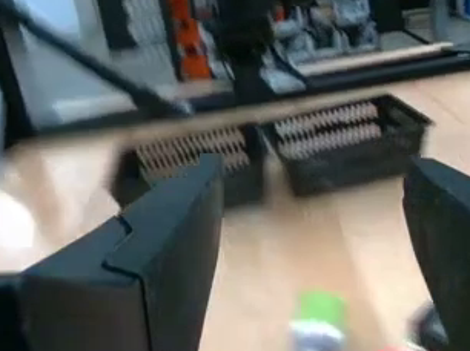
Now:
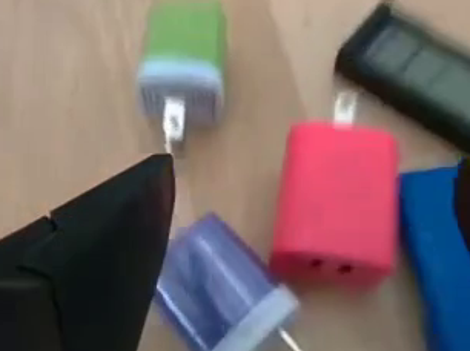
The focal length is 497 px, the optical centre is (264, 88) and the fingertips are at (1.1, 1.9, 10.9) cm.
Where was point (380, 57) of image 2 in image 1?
[433, 328]
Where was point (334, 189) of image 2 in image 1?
out of view
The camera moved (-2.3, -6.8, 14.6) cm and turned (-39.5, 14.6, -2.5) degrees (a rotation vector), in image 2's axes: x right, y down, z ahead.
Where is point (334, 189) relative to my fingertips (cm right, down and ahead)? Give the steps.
Match in image 1: out of view, so can't triangulate
Depth ≈ 12.7 cm
Right of the camera = (x − centre x) × depth ÷ focal length = (334 − 264) × 12.7 ÷ 497 = 1.8 cm
Down from the camera = (y − centre y) × depth ÷ focal length = (189 − 88) × 12.7 ÷ 497 = 2.6 cm
Offset = (right, down, depth) − fingertips = (1.8, 2.6, 12.7) − (1.1, 1.9, 10.9) = (0.7, 0.7, 1.8) cm
Would closing now pinch that exact spot? maybe
